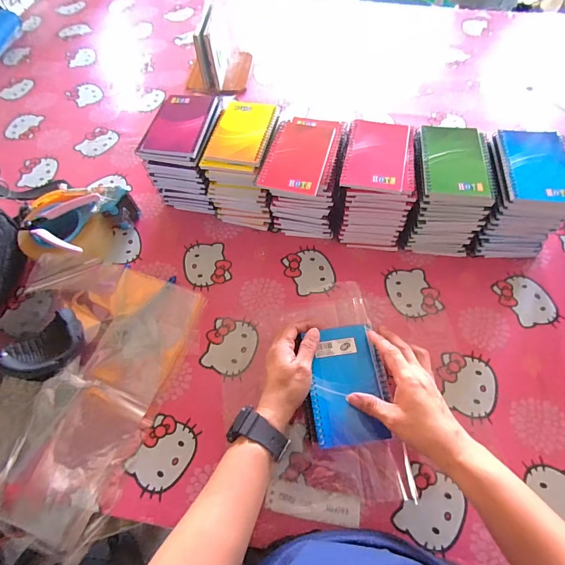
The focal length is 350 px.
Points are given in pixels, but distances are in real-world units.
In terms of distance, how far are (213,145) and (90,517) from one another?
504mm

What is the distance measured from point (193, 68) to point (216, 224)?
45.2cm

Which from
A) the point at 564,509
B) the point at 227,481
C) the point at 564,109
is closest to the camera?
the point at 227,481

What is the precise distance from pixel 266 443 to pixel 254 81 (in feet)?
2.46

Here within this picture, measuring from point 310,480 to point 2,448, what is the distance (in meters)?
0.38

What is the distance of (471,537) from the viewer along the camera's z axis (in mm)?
380

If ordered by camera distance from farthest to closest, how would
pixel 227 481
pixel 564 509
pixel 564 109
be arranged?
1. pixel 564 109
2. pixel 564 509
3. pixel 227 481

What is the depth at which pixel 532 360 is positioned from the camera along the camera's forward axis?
465mm

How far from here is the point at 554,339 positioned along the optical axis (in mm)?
479

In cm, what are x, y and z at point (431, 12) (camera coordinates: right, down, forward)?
(40.1, -72.5, 93.1)

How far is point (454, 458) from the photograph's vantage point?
317mm

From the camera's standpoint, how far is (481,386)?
0.45 meters

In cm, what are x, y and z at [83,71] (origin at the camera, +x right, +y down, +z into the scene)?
(-47.3, -50.1, 82.2)

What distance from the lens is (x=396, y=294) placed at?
20.47 inches

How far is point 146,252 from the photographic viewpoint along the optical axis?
569 millimetres

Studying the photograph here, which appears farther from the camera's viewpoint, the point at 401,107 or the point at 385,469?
the point at 401,107

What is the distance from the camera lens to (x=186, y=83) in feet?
2.53

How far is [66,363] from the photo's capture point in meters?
0.46

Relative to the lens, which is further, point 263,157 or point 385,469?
point 263,157

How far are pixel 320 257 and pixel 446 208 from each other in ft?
0.63

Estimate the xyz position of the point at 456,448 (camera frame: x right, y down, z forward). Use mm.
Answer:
(160, 153, 320)

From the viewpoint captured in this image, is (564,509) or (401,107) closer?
(564,509)

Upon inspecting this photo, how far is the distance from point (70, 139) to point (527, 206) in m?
0.81
